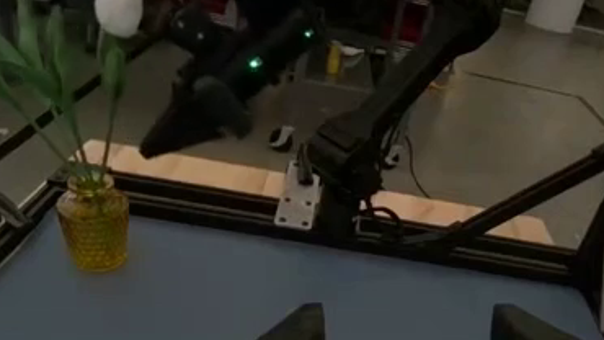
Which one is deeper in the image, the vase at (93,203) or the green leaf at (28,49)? The vase.
